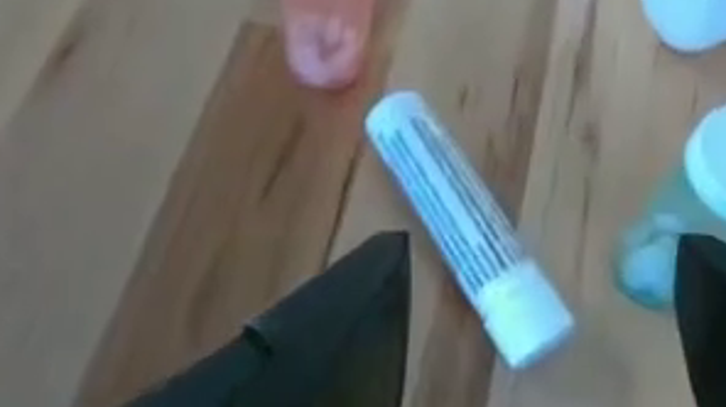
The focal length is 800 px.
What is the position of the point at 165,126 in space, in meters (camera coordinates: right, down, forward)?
(-0.050, -0.020, 0.212)

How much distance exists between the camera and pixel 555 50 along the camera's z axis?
22.9cm

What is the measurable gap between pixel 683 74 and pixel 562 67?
38 mm

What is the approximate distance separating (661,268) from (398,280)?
11.2 cm

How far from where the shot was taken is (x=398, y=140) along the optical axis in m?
0.203

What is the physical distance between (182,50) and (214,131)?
0.090ft

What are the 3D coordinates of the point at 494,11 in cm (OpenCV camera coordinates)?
(4.0, -5.8, 23.4)

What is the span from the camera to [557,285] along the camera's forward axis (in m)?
0.197

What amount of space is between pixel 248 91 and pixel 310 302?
5.58 inches

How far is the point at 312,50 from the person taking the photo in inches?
8.16

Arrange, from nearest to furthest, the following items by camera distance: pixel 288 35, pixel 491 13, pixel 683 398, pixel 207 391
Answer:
pixel 207 391
pixel 683 398
pixel 288 35
pixel 491 13

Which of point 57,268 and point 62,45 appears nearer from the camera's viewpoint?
point 57,268

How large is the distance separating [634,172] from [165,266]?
0.403 ft

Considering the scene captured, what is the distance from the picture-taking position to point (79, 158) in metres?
0.208

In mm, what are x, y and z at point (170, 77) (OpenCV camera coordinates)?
(-50, -34, 219)

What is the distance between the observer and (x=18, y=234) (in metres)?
0.199

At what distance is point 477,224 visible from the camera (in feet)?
0.626

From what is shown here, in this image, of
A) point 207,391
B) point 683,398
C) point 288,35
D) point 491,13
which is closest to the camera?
point 207,391

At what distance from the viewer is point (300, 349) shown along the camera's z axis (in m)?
0.074

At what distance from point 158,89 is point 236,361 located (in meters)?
0.157

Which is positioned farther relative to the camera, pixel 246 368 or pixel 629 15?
pixel 629 15

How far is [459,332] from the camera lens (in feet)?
0.629

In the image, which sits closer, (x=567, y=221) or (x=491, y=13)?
(x=567, y=221)
